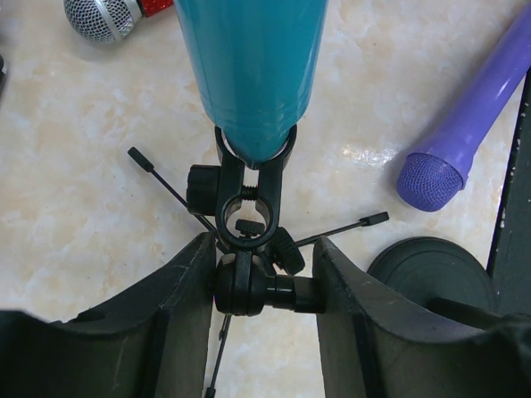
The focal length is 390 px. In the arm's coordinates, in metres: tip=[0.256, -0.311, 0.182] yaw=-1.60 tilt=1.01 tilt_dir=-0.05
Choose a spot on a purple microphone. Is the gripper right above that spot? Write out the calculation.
Purple microphone: at (433, 176)
Where the gripper would land: (262, 246)
Error right in the image ≈ 0.130 m
Error up in the image ≈ 0.054 m
Image right, in the arm's axes = (cos(yaw), sin(yaw)) = (cos(-1.60), sin(-1.60)) = (-0.029, -1.000)
Image up, in the arm's axes = (-sin(yaw), cos(yaw)) = (1.000, -0.029)
Move = error right × image right + error up × image up = 0.130 × (-0.029, -1.000) + 0.054 × (1.000, -0.029) = (0.050, -0.132) m
Target = tip + move = (0.256, -0.311) + (0.050, -0.132) = (0.306, -0.443) m
Distance to move = √(0.050² + (-0.132)²) = 0.141 m
Lined up (within 0.02 m)? 0.141 ≥ 0.02, so no
